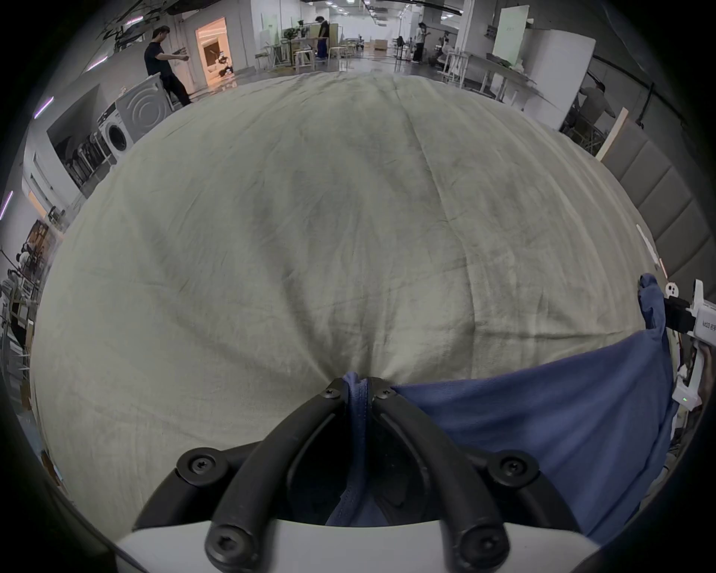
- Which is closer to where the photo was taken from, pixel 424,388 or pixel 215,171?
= pixel 424,388
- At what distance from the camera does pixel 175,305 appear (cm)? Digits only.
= 10.3
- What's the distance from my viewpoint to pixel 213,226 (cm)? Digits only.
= 13.0
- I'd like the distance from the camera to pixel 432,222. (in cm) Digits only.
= 13.6
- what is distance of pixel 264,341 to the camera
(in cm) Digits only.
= 9.8
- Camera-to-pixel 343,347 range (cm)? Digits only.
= 10.3
